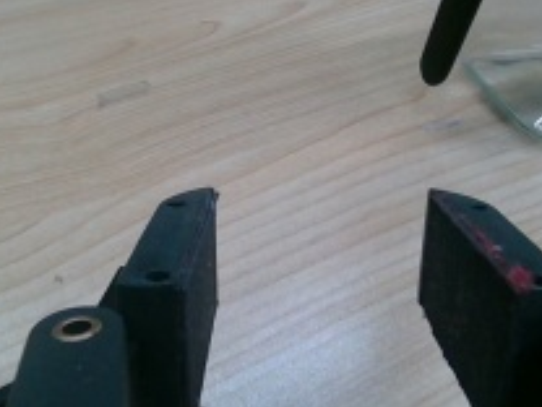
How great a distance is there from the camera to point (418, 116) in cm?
22.4

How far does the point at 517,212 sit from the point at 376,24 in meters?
0.132

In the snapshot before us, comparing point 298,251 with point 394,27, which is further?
point 394,27

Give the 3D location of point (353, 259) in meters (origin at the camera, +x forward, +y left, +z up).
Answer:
(0.169, -0.024, -0.017)

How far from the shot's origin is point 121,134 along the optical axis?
0.207m

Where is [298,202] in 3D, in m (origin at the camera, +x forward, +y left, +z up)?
(0.186, -0.009, 0.000)

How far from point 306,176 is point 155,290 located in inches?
5.00

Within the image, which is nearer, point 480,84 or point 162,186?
point 162,186

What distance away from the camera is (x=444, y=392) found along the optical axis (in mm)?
139

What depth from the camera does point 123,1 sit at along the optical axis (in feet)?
0.931

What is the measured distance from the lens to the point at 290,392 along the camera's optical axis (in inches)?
5.41

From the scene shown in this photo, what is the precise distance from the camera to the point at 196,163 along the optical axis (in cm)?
19.7

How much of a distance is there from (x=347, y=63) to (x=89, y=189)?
127mm

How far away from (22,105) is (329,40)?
13.8 centimetres

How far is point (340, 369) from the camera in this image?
14.2cm

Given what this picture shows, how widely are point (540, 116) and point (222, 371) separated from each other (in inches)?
5.90

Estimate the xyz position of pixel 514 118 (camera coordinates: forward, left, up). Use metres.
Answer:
(0.216, -0.093, 0.032)

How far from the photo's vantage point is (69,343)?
0.066m

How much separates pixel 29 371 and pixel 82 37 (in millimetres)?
225

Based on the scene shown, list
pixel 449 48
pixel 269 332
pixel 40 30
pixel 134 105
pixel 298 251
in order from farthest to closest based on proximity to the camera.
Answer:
1. pixel 40 30
2. pixel 134 105
3. pixel 449 48
4. pixel 298 251
5. pixel 269 332

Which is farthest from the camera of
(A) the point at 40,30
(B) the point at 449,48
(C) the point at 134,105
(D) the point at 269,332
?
(A) the point at 40,30

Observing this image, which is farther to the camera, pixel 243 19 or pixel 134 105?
pixel 243 19

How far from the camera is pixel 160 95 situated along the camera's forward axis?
226 mm
